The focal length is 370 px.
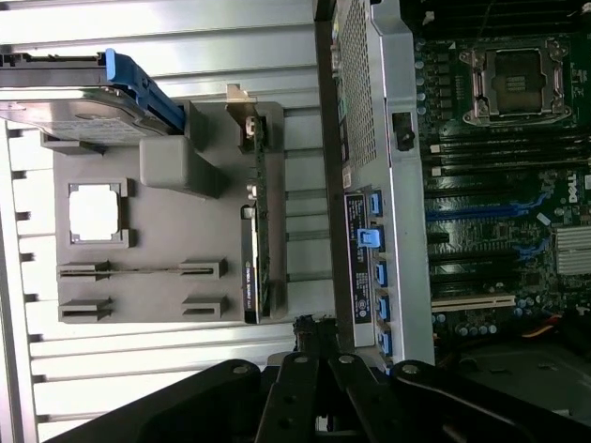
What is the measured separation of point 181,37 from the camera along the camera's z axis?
35.5 centimetres

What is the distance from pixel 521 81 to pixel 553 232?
14.3cm

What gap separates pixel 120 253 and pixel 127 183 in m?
0.067

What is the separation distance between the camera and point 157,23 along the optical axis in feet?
1.162

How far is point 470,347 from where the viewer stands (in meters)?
0.329

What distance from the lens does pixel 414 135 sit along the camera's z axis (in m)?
0.182

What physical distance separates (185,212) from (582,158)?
0.372 metres

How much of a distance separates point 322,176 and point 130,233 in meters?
0.188

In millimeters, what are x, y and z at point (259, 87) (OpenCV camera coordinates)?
(-35, -129, 356)

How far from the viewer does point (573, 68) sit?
339 millimetres

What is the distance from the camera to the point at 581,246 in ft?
1.108

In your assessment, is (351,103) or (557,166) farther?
(557,166)

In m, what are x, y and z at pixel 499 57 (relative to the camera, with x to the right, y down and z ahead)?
(0.187, -0.150, 0.335)

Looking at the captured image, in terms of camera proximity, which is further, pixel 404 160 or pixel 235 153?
pixel 235 153

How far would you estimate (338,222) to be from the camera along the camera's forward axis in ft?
1.123

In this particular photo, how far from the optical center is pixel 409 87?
18.8 cm

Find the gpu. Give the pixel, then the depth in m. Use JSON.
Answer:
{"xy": [253, 241], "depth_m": 0.277}

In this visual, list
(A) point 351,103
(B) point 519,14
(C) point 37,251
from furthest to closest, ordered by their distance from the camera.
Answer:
(C) point 37,251 > (B) point 519,14 > (A) point 351,103
